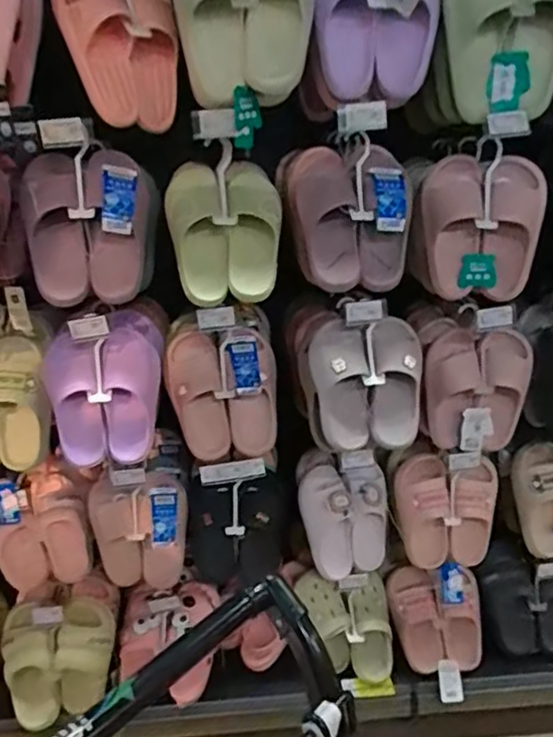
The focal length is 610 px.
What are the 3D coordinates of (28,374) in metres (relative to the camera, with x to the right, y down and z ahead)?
(-0.489, 0.012, 1.206)

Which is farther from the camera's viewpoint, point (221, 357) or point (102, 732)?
point (221, 357)

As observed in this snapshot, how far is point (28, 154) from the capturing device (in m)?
1.171

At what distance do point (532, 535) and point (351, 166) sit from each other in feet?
3.253

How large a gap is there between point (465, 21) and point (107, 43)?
0.599 metres

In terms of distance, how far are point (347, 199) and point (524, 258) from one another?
1.289 ft

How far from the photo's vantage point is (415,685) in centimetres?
153.1

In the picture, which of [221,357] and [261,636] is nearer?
[221,357]

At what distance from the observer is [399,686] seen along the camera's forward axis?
60.01 inches

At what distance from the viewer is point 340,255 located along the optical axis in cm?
113.0

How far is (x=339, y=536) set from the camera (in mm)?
1380

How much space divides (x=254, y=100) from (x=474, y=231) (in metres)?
0.482

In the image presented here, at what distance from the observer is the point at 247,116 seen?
1.063 metres

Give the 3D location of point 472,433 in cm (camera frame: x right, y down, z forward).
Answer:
(43.0, 14.3, 133.5)

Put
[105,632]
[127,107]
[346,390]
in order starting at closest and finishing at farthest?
1. [127,107]
2. [346,390]
3. [105,632]

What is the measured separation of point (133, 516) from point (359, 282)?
0.733m

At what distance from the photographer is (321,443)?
1.290 meters

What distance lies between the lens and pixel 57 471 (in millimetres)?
1535

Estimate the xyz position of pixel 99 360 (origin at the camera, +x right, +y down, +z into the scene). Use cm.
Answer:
(-33.7, -1.4, 116.7)

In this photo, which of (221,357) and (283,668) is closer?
(221,357)

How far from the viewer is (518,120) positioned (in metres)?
1.074

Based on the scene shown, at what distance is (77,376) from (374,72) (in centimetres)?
77.5

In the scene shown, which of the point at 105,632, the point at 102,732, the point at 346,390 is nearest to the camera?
the point at 102,732
